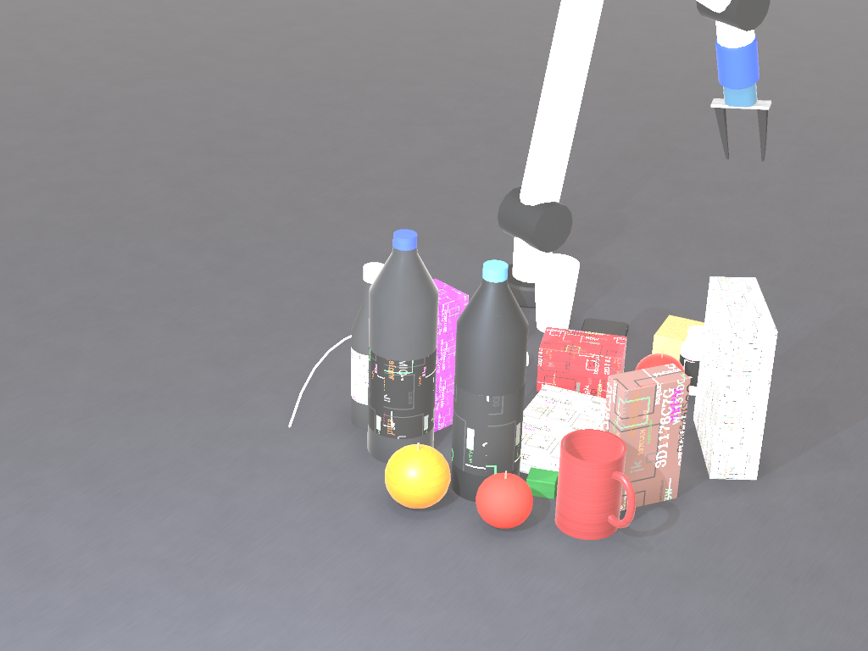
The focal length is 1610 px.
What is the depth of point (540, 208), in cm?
246.4
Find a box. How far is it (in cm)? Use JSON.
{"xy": [649, 428], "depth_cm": 198.4}
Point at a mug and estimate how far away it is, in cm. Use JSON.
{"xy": [592, 485], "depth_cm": 193.1}
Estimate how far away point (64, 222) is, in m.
2.771
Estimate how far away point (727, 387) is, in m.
2.035
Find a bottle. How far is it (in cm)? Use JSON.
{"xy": [488, 384], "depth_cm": 195.5}
